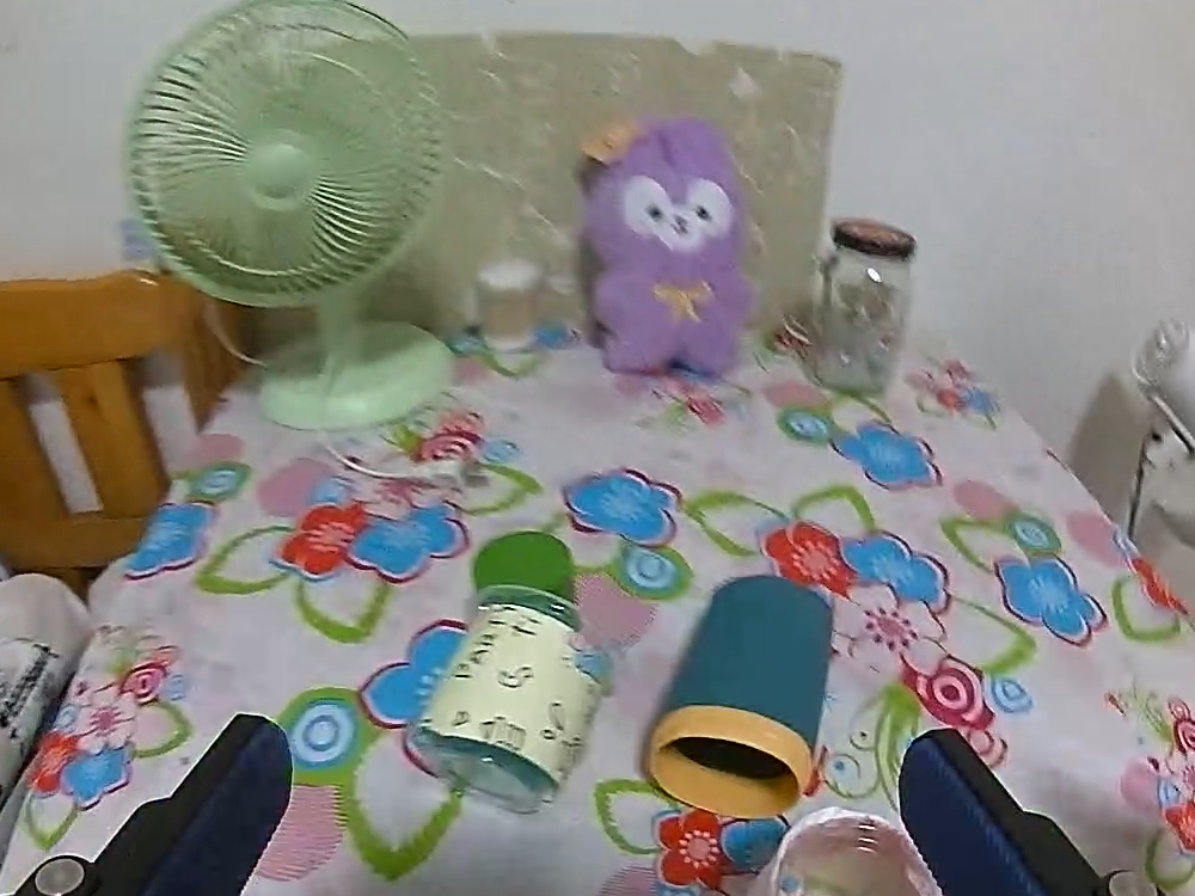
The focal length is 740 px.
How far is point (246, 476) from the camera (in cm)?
49.2
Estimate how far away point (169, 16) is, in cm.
46.2
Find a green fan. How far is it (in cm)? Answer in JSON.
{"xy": [287, 134], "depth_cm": 37.5}
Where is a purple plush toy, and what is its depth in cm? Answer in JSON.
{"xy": [666, 204], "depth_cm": 56.6}
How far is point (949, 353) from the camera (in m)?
0.705
